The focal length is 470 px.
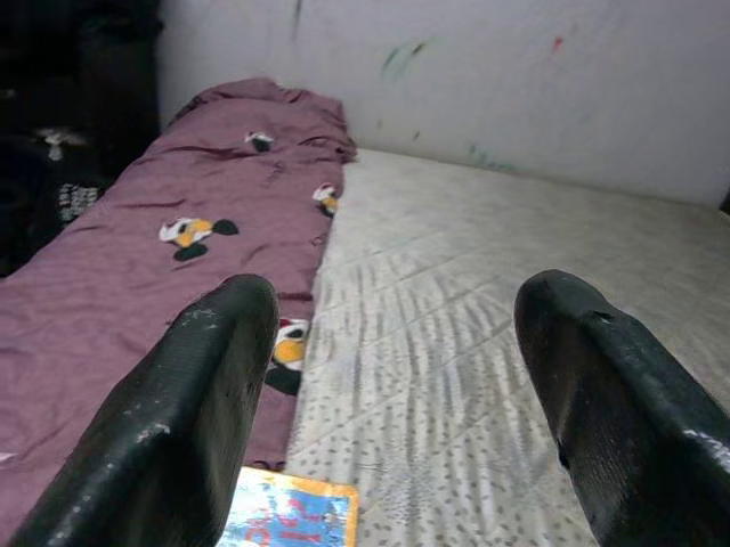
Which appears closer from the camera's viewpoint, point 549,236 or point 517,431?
point 517,431

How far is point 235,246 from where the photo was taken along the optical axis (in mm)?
792

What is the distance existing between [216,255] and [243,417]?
72.3cm

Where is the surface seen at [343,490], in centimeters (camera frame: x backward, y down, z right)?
(-44.6, 20.8, -2.4)

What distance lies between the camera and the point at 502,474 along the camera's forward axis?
1.733 feet

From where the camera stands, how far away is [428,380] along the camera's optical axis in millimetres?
635

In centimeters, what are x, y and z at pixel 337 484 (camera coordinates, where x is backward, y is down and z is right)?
(-44.8, 20.3, -3.1)

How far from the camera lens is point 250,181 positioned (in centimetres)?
100.4

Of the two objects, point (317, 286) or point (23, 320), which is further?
point (317, 286)

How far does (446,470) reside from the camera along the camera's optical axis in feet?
1.706

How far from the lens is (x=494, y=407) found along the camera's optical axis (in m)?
0.613

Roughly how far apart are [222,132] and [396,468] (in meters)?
0.905

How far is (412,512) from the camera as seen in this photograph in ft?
1.548

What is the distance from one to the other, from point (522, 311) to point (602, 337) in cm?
3.0

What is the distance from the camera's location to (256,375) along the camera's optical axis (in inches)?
3.50

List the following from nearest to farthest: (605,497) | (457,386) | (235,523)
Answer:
(605,497)
(235,523)
(457,386)

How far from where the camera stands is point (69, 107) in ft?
3.361

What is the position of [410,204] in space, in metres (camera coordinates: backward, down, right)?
(-1.114, -0.167, 0.098)

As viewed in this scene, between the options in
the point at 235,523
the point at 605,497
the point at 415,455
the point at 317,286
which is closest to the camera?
the point at 605,497

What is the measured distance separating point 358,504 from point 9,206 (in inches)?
46.09

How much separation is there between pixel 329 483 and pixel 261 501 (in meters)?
0.065

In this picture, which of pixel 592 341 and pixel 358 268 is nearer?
pixel 592 341

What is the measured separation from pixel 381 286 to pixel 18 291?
1.723ft
